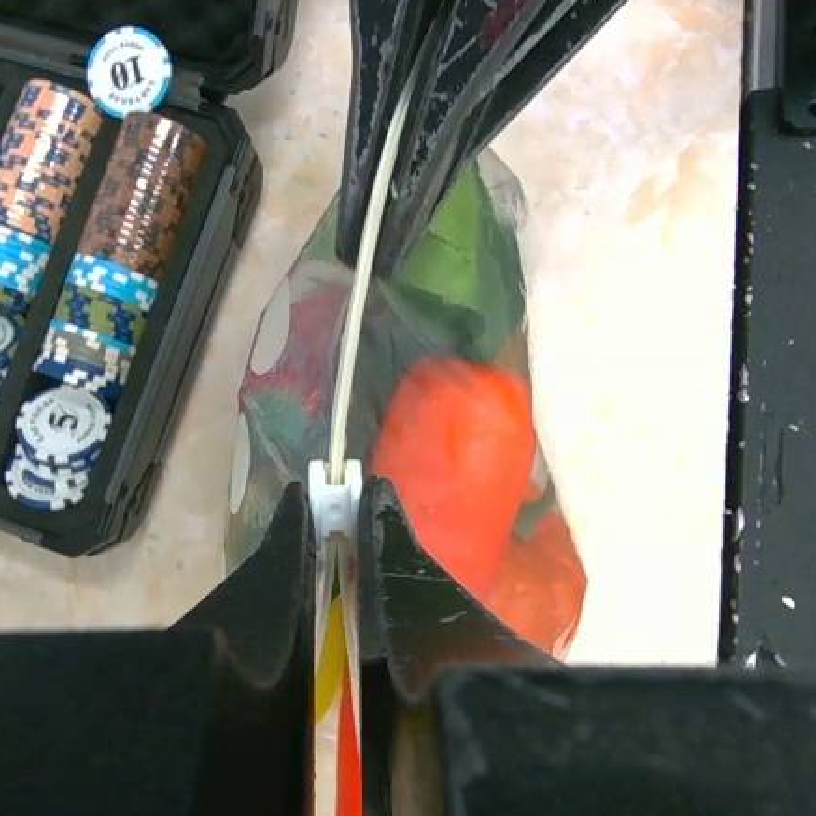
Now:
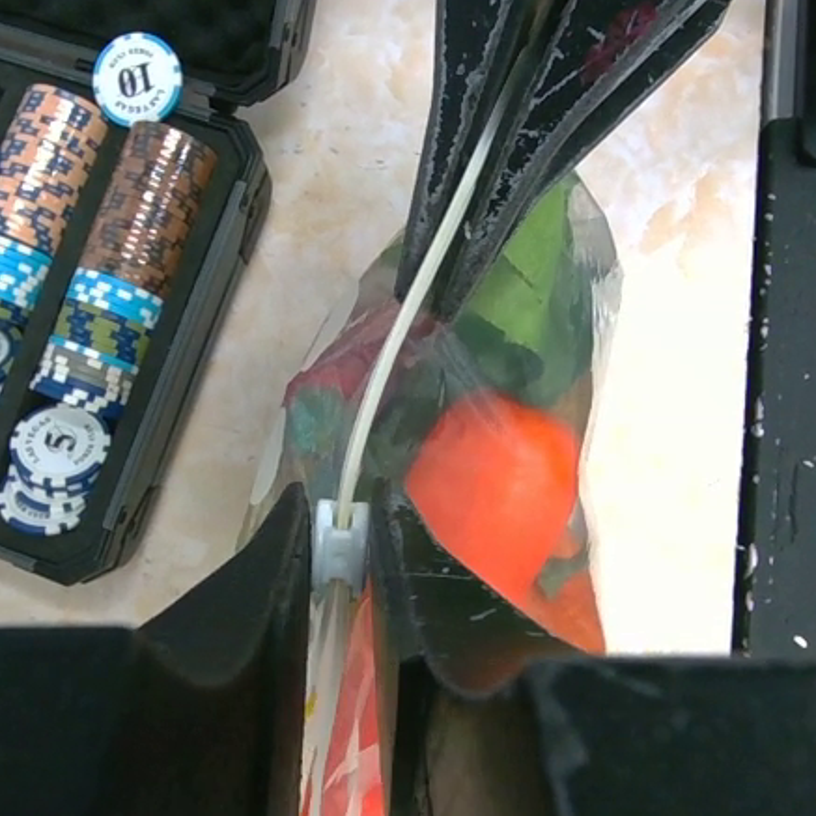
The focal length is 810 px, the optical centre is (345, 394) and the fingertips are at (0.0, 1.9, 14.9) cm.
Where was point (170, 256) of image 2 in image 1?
[164, 240]
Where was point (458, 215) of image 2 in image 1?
[386, 177]
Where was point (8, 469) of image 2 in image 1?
[14, 448]
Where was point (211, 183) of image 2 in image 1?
[202, 169]
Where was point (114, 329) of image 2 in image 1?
[111, 311]
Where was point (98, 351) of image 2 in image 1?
[95, 333]
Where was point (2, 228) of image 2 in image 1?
[4, 218]
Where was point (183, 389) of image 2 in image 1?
[181, 369]
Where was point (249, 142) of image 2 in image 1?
[237, 129]
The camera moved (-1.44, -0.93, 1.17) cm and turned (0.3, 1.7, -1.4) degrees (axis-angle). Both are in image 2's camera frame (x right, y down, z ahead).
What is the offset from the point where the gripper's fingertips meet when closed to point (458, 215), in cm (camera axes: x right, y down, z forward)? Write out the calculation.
Same point in image 1: (386, 177)
Lens distortion: small
Corrected for the turn = (386, 177) rotated by (-0.3, -1.7, 1.4) degrees = (367, 183)
Disparity in x = 367 - 458 = -91 px
Pixels from centre = 367 - 345 = 22 px
Depth = (focal length * move right - pixels from centre * move ahead) / disparity = (810 * (-1.44) - 22 * 1.17) / (-91) = (-1166.4 - 25.74) / (-91) = -1192.14 / (-91) = 13.1 cm
Right of the camera = (x - centre x) * depth / focal length = (458 - 345) * 13.1 / 810 = 1.8 cm
Down from the camera = (y - centre y) * depth / focal length = (215 - 394) * 13.1 / 810 = -2.9 cm
From the fingertips = (right, down, depth) - fingertips = (1.8, -2.9, 13.1) - (0.0, 1.9, 14.9) = (1.8, -4.8, -1.8) cm
Between the fingers? no
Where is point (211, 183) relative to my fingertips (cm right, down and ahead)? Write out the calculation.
Same point in image 1: (202, 169)
Lens distortion: small
Corrected for the turn = (202, 169) rotated by (-0.3, -1.7, 1.4) degrees = (183, 169)
Disparity in x = 183 - 211 = -28 px
Pixels from centre = 183 - 345 = -162 px
Depth = (focal length * move right - pixels from centre * move ahead) / disparity = (810 * (-1.44) - (-162) * 1.17) / (-28) = (-1166.4 - (-189.54)) / (-28) = -976.86 / (-28) = 34.9 cm
Right of the camera = (x - centre x) * depth / focal length = (211 - 345) * 34.9 / 810 = -5.8 cm
Down from the camera = (y - centre y) * depth / focal length = (183 - 394) * 34.9 / 810 = -9.1 cm
From the fingertips = (right, down, depth) - fingertips = (-5.8, -9.1, 34.9) - (0.0, 1.9, 14.9) = (-5.8, -11.0, 20.0) cm
Between the fingers? no
